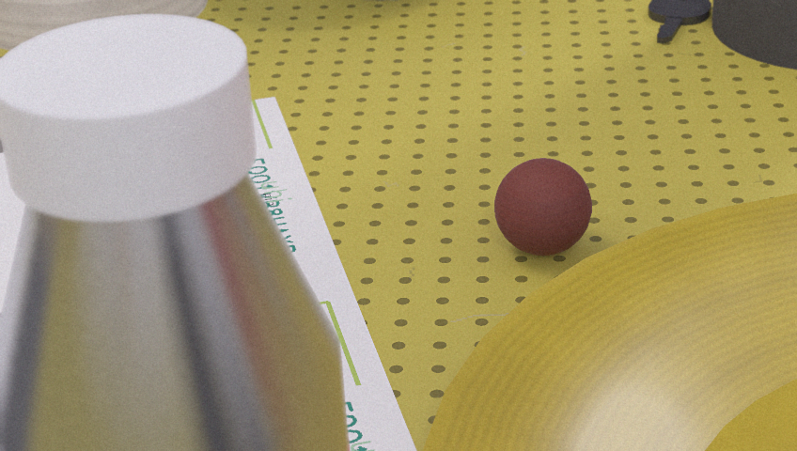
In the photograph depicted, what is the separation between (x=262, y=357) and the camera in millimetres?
192

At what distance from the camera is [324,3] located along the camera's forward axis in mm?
585

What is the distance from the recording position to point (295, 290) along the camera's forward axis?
0.199 m

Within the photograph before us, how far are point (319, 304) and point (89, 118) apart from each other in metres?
0.047

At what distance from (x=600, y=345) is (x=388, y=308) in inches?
2.57

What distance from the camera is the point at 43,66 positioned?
18.7cm

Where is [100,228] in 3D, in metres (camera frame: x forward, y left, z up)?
(0.184, 0.035, 0.000)

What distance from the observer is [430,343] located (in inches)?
15.25

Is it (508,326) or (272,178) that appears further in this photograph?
(272,178)

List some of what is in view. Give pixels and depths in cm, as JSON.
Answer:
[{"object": "ball", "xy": [542, 207], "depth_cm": 40.5}]

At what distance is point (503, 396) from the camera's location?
338mm

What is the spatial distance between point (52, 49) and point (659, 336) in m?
0.205

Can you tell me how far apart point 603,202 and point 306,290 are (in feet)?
0.822

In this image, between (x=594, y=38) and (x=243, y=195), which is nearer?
(x=243, y=195)

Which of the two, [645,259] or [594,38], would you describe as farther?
[594,38]

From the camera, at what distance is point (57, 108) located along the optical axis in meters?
0.177

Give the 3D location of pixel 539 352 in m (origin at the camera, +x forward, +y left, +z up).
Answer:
(0.352, -0.031, -0.028)

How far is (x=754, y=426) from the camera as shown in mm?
346
